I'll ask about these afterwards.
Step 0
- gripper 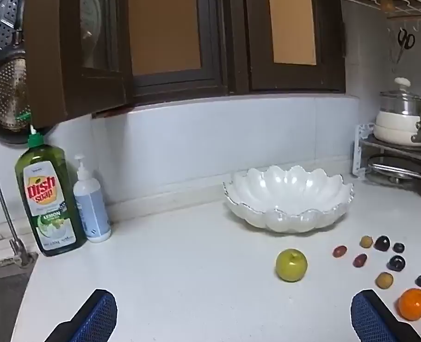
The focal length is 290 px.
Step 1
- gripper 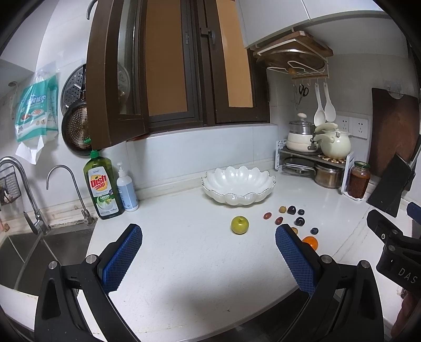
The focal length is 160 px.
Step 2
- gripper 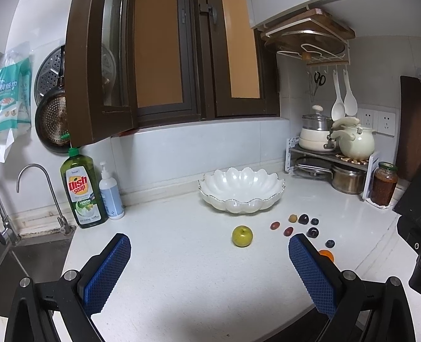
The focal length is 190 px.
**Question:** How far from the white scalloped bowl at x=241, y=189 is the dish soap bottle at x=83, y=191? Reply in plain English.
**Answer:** The dish soap bottle at x=83, y=191 and the white scalloped bowl at x=241, y=189 sit about 21.2 inches from each other.

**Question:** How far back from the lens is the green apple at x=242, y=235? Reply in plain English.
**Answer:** Judging by eye, the green apple at x=242, y=235 is 15.8 inches from the camera.

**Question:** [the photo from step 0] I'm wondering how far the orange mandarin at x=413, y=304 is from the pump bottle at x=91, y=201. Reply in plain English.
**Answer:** The actual distance between the pump bottle at x=91, y=201 and the orange mandarin at x=413, y=304 is close to 22.8 inches.

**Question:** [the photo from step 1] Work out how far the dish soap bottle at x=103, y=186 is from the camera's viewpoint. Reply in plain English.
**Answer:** The camera sees the dish soap bottle at x=103, y=186 at a depth of 18.5 inches.

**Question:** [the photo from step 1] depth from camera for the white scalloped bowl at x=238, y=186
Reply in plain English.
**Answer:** The range from the camera to the white scalloped bowl at x=238, y=186 is 27.1 inches.

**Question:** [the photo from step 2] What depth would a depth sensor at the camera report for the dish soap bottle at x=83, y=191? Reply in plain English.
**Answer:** The camera's distance to the dish soap bottle at x=83, y=191 comes out to 18.5 inches.

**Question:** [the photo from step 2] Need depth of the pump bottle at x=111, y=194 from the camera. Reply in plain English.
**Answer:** Seen from the camera, the pump bottle at x=111, y=194 lies at a depth of 20.7 inches.

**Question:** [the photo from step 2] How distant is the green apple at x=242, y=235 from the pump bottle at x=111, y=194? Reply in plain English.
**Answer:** Taking depth into account, the pump bottle at x=111, y=194 and the green apple at x=242, y=235 are 15.7 inches apart.

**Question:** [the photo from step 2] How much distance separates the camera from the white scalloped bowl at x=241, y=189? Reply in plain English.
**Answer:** Measured from the camera, the white scalloped bowl at x=241, y=189 is 27.5 inches away.

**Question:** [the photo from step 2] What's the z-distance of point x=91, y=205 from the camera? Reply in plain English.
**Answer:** Judging by eye, point x=91, y=205 is 19.4 inches from the camera.

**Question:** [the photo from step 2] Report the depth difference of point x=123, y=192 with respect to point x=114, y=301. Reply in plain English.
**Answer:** The depth offset of point x=123, y=192 relative to point x=114, y=301 is 14.8 inches.

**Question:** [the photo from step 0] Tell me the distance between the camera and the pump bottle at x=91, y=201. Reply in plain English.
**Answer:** The camera sees the pump bottle at x=91, y=201 at a depth of 21.2 inches.

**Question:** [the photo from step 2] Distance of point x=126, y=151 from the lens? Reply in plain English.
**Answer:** Along the camera's viewing axis, point x=126, y=151 is 23.9 inches out.

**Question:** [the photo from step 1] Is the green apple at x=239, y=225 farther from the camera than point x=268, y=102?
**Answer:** no

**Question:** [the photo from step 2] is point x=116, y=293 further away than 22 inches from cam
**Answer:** no

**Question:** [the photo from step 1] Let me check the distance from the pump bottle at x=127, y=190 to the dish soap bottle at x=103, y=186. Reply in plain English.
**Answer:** The distance of the pump bottle at x=127, y=190 from the dish soap bottle at x=103, y=186 is about 3.5 inches.

